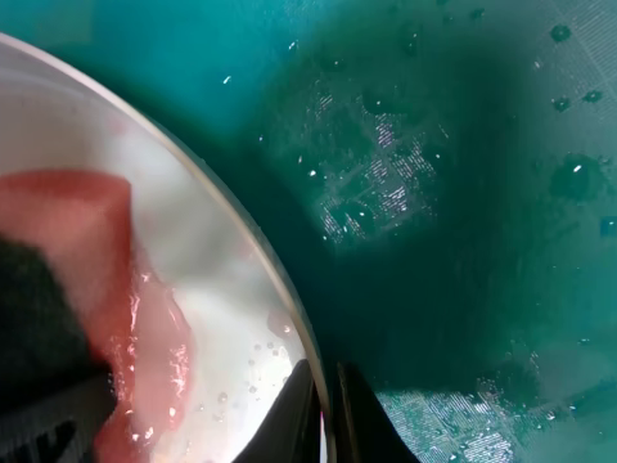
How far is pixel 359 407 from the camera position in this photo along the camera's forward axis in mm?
70

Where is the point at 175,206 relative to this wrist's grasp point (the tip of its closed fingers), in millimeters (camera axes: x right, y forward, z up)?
(-34, 1, 40)

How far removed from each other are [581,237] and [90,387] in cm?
11.4

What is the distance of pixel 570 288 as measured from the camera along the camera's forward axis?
3.01 inches

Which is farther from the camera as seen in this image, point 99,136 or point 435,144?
point 99,136

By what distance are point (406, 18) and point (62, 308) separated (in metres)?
0.09

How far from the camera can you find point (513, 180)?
75 millimetres

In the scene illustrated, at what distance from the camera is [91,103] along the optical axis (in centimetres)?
9.6

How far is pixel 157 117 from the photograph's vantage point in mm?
94

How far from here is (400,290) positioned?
0.286ft

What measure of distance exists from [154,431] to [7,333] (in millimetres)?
47

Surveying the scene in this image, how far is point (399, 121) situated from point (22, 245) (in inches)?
3.25

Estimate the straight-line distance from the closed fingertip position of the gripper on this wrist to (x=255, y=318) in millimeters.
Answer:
22

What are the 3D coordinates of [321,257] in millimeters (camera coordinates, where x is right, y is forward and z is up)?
(3, 91, -6)

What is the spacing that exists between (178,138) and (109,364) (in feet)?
0.20

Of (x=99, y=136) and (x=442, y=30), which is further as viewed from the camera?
(x=99, y=136)

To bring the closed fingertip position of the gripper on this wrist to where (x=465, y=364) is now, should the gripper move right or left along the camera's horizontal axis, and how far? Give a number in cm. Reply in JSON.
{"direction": "right", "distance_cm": 2.9}

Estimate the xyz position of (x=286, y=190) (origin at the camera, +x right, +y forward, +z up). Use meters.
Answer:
(-0.005, 0.089, 0.009)

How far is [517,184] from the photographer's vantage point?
0.07 m

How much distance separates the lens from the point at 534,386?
83 millimetres

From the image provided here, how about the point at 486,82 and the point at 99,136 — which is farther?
the point at 99,136

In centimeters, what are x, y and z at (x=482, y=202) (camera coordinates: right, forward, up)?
(3.3, 7.8, 0.6)

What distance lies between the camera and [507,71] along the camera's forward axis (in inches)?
2.78

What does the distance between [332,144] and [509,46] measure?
3.6cm
